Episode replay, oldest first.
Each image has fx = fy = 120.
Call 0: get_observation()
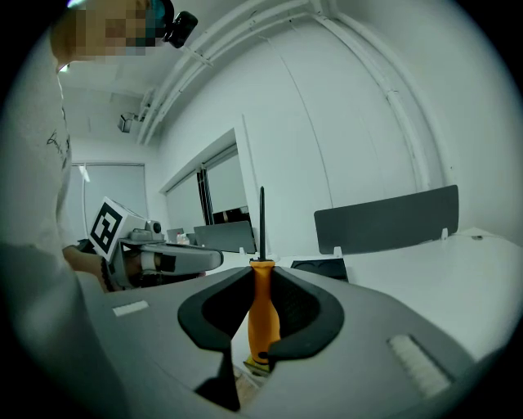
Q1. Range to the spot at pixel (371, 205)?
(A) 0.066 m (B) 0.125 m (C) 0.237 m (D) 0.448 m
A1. (D)

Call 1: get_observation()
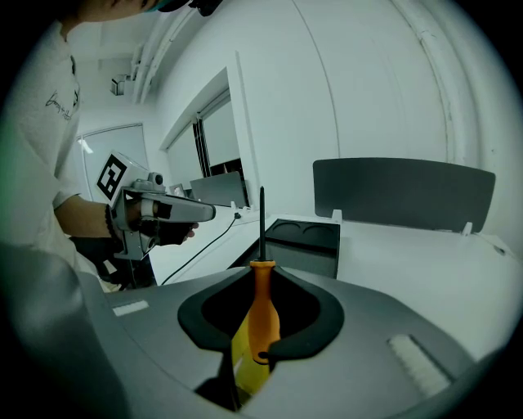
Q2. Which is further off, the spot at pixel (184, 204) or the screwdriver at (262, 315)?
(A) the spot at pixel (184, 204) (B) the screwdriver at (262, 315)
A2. (A)

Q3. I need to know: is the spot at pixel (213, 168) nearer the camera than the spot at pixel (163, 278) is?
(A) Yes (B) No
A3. (B)

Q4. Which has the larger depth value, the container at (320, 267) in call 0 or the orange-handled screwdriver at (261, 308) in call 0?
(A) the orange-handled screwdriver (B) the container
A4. (B)

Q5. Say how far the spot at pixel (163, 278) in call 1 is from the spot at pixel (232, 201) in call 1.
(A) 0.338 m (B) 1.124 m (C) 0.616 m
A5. (C)

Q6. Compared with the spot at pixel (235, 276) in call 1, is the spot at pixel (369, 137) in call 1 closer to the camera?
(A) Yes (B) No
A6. (B)

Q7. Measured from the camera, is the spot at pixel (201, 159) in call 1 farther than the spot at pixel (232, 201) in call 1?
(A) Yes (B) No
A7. (A)

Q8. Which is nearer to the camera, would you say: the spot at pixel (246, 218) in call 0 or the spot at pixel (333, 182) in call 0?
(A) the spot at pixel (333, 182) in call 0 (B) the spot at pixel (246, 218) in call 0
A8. (A)

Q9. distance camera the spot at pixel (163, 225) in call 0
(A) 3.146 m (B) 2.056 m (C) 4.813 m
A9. (B)

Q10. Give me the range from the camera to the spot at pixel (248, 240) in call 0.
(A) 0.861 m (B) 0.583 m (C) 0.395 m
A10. (A)

